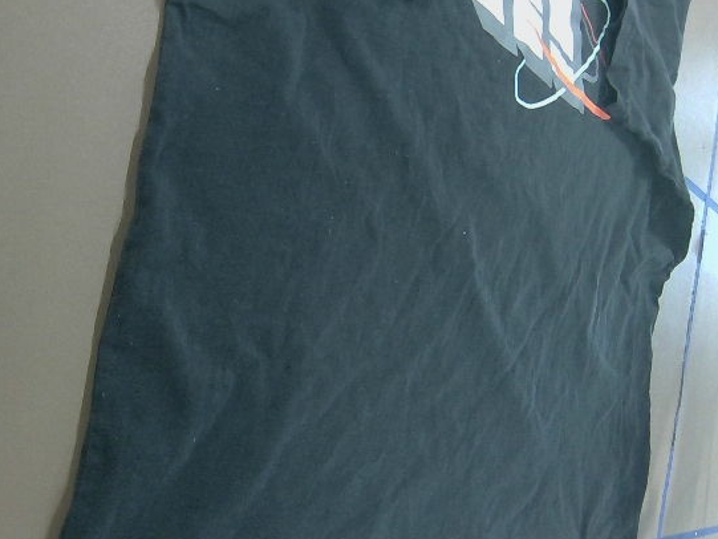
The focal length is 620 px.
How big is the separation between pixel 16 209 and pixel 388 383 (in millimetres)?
226

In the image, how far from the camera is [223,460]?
297 millimetres

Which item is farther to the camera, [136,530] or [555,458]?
[555,458]

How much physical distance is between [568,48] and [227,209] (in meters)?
0.344

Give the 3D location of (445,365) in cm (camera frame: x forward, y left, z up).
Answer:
(41.3, -5.7, -6.4)

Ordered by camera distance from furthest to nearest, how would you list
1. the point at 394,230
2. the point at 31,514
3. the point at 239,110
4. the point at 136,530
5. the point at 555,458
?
the point at 555,458
the point at 394,230
the point at 239,110
the point at 136,530
the point at 31,514

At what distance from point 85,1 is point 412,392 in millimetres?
276

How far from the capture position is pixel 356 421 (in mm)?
359

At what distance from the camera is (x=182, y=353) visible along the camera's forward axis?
0.911 ft

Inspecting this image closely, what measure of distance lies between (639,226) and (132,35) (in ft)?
1.647

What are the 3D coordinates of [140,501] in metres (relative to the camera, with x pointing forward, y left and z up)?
(0.266, 0.096, -0.102)

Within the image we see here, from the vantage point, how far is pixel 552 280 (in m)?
0.500

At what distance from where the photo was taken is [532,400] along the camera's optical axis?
0.488 m

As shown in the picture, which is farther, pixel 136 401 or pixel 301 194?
pixel 301 194

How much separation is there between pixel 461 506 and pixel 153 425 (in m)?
0.250

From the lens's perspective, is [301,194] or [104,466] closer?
[104,466]

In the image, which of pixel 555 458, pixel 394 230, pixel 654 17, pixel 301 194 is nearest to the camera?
pixel 301 194

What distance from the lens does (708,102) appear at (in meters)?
0.730

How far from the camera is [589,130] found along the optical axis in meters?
0.534

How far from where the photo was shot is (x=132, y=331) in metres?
0.262

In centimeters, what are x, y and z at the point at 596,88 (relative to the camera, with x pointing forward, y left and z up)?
(53.8, -20.2, 15.4)

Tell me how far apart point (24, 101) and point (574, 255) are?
1.392ft

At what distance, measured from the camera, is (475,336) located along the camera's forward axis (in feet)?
1.421
